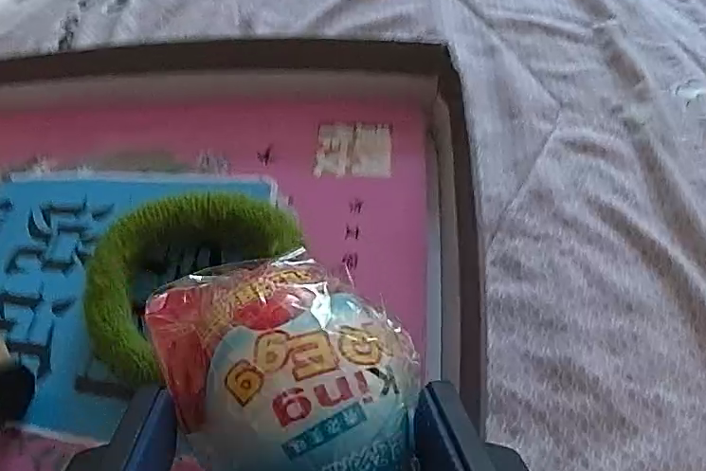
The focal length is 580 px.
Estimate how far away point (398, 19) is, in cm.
29.7
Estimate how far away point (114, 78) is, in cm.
26.3
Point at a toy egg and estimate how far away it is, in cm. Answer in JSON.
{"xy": [305, 428], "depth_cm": 10.1}
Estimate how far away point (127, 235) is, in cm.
18.6
